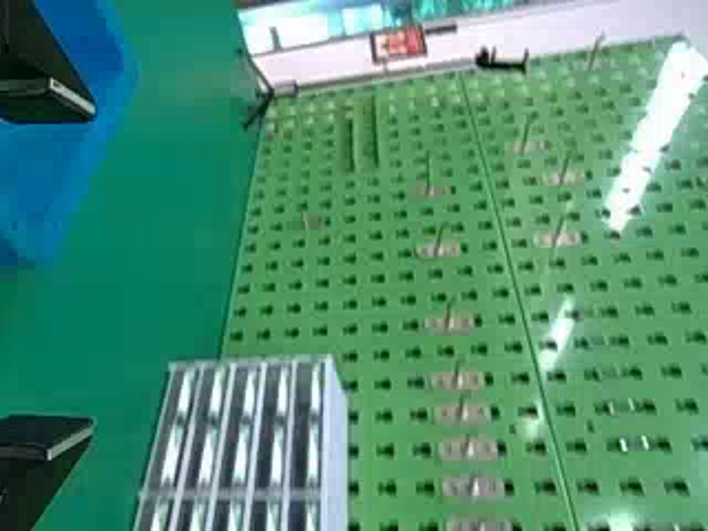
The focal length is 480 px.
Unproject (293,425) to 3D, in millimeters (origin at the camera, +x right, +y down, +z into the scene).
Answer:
(-71, 186, 547)

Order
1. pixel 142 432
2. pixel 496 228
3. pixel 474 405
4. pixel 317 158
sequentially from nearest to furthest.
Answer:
pixel 142 432 < pixel 474 405 < pixel 496 228 < pixel 317 158

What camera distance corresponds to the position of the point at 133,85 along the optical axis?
0.408 m

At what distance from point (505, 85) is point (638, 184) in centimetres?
39.3

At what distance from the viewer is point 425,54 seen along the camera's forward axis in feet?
4.907

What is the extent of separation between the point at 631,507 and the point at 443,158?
0.677 metres

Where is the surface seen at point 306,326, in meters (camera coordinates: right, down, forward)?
(-0.082, 0.103, 0.807)

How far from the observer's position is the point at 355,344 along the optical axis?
776 mm

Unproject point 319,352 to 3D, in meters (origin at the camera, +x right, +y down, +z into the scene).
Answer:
(-0.057, 0.142, 0.774)

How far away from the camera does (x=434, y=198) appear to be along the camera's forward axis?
948 millimetres

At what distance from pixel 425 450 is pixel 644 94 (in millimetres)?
879

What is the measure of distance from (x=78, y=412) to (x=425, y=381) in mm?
469

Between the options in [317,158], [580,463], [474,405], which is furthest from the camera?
[317,158]

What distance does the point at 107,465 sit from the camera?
47.3 cm

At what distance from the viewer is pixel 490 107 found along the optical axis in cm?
109.3

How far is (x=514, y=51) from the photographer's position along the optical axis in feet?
4.670

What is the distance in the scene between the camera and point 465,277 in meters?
0.825

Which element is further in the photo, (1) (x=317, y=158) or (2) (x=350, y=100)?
(2) (x=350, y=100)

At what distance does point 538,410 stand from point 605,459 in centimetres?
9.3

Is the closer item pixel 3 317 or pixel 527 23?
pixel 3 317

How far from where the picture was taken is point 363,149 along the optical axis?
106.8 centimetres

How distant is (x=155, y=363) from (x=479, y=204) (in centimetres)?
63.6
